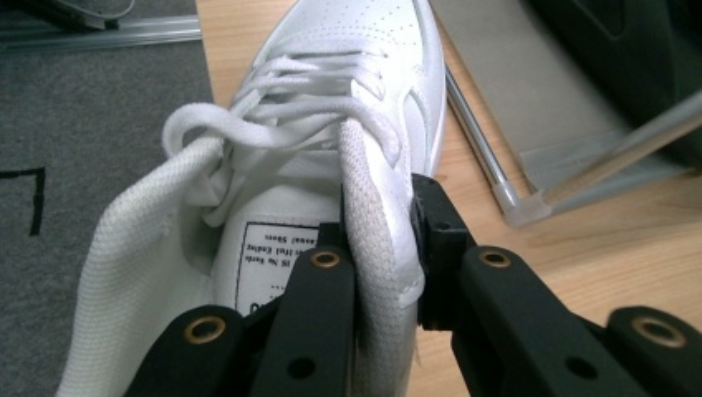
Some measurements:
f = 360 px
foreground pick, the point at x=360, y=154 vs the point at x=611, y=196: the point at x=360, y=154
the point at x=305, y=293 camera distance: 65 millimeters
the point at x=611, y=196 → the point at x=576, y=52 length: 124 millimeters
